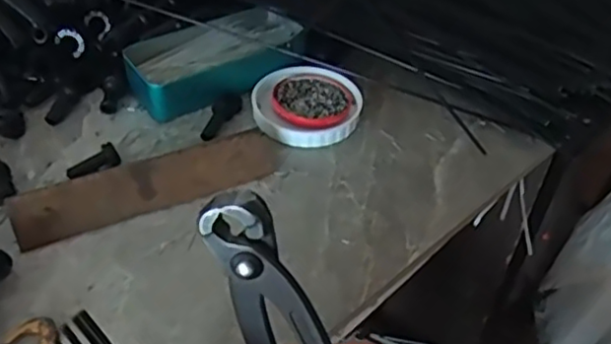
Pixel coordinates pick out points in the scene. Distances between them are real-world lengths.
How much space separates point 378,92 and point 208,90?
0.481ft

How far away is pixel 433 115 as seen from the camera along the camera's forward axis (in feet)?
1.834

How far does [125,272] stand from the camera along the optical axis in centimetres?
43.1

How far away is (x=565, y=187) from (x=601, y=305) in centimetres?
38.5

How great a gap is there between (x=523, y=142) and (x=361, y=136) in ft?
0.434

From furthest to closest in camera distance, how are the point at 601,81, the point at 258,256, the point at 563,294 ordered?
1. the point at 563,294
2. the point at 601,81
3. the point at 258,256

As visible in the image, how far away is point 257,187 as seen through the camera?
1.617 ft

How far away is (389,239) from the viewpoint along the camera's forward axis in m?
0.460

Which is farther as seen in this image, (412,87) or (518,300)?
(518,300)

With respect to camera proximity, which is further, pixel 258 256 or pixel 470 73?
pixel 470 73

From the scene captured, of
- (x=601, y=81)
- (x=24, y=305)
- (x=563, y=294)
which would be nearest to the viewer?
(x=24, y=305)

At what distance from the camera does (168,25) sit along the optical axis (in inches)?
23.25

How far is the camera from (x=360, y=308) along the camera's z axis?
421mm

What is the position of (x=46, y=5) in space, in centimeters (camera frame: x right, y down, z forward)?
(-22.6, -14.5, 57.9)

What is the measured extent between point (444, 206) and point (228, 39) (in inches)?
9.67

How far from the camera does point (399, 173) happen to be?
50.6 cm

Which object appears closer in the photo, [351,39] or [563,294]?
[351,39]

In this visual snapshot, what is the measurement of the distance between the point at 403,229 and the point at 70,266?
22.6 cm

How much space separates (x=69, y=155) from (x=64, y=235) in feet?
0.283

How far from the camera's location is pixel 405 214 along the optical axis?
476mm

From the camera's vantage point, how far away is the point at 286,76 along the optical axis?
22.88 inches

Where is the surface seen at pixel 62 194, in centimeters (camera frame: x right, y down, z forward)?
(-16.4, 1.5, 44.9)

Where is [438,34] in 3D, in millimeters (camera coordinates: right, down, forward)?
(109, -113, 549)
